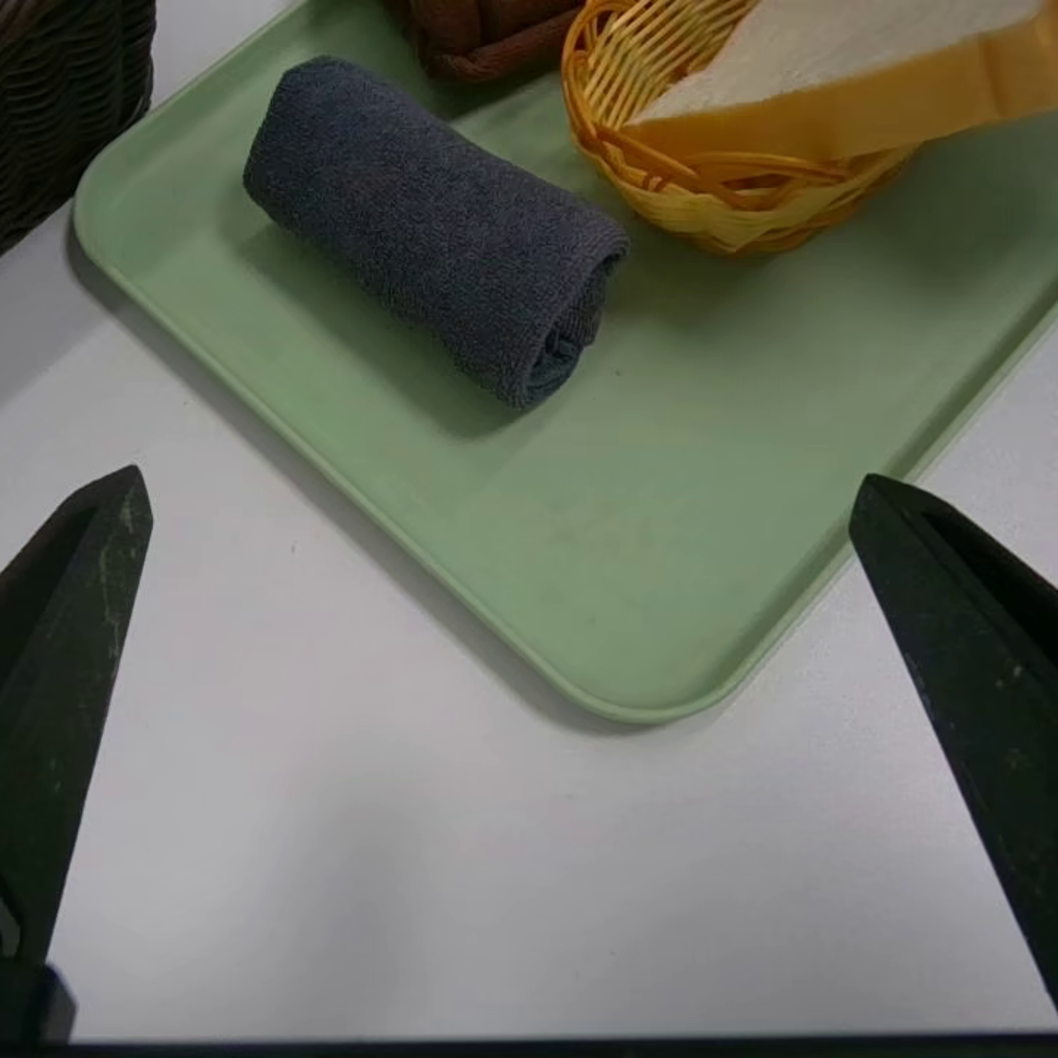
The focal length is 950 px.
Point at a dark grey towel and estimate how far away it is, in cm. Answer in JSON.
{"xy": [460, 237], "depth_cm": 25.8}
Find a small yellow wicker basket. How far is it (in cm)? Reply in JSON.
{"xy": [747, 203], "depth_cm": 25.4}
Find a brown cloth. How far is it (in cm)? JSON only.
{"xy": [492, 53], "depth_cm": 30.9}
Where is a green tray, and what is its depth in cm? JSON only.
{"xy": [629, 516], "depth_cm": 27.7}
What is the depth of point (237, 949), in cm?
24.4
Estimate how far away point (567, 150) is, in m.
0.324
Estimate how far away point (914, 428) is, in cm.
28.1
